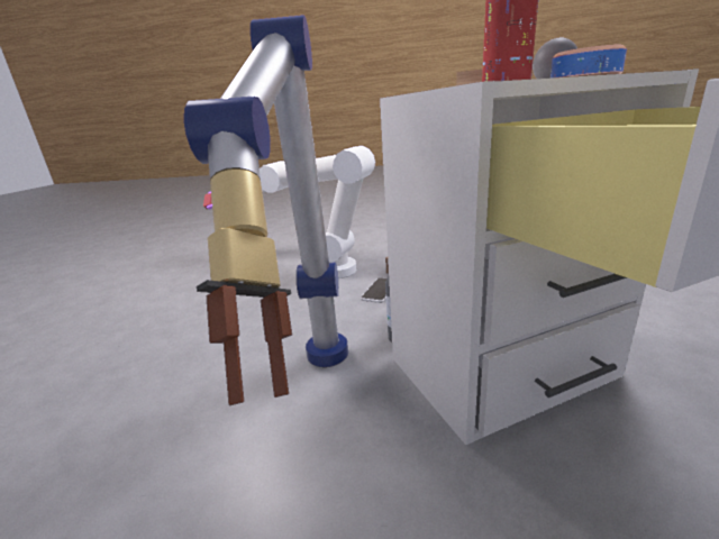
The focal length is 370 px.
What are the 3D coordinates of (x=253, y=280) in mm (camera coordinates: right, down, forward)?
(-104, 10, 363)

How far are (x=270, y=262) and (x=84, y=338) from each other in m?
0.867

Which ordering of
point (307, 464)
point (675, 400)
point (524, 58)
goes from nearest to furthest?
point (524, 58) < point (307, 464) < point (675, 400)

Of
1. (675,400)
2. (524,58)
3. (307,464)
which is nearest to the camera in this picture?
(524,58)

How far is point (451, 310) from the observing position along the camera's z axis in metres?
0.528

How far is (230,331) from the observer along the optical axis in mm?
326

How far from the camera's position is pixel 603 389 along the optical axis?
65.8 cm

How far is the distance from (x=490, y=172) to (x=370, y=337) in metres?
0.530

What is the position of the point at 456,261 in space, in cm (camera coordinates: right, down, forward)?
(12.8, -1.1, 48.9)

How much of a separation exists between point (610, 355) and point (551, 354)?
0.487 ft

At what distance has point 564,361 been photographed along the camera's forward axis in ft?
1.890

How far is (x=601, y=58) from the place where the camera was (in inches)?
18.17

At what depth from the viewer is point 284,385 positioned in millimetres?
358

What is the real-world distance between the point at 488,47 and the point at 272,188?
901mm

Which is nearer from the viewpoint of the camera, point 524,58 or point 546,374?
point 524,58

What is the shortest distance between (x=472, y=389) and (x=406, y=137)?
1.237ft

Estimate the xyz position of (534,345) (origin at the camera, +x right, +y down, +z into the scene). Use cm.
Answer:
(25.2, 10.9, 53.5)

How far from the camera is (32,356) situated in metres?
0.904

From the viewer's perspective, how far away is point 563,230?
35.5cm

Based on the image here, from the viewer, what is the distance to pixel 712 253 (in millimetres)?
280

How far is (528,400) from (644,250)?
0.360 m

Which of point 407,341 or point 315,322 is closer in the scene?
point 407,341
